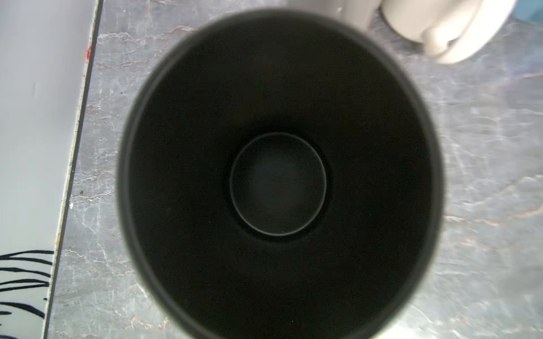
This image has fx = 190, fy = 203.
Verify: the spot at (153, 65) has smaller depth from the camera than the spot at (486, 293).
A. No
B. Yes
A
the depth at the spot at (441, 19)?
A. 13.3 cm
B. 7.5 cm
A
Let me check the distance from the spot at (484, 37) to the spot at (441, 19).
A. 0.6 cm
B. 3.9 cm
C. 1.1 cm
D. 2.0 cm
B
Could you check which is nearer to the camera, the spot at (491, 116) or the spot at (125, 92)?
A. the spot at (125, 92)
B. the spot at (491, 116)
B
The spot at (107, 266) — depth?
A. 66.1 cm
B. 126.4 cm
C. 34.6 cm
D. 18.1 cm
D
distance from camera to the spot at (484, 37)?
A. 16.4 cm
B. 10.8 cm
B
